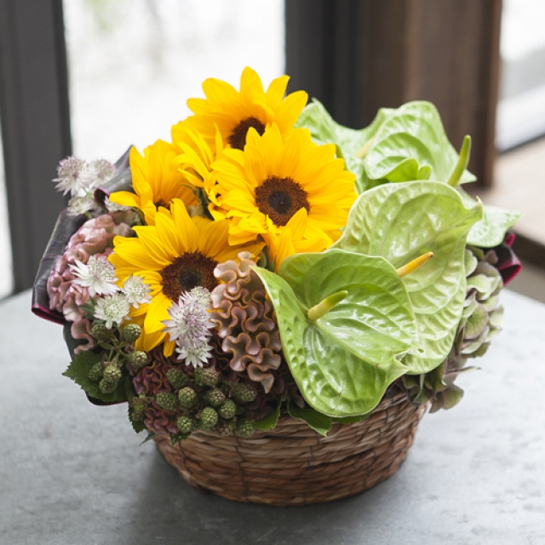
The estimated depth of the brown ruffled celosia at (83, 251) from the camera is 33.7 in.
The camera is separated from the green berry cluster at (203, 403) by 31.9 in.
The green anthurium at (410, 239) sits 34.1 in from the camera.
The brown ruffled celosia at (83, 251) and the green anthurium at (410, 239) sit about 9.3 in from each other.
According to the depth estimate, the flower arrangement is 33.2 in from the camera.
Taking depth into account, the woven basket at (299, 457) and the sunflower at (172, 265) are 6.6 in apart.
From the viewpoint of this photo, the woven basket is 34.1 in away.
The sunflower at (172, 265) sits 33.2 in from the camera.
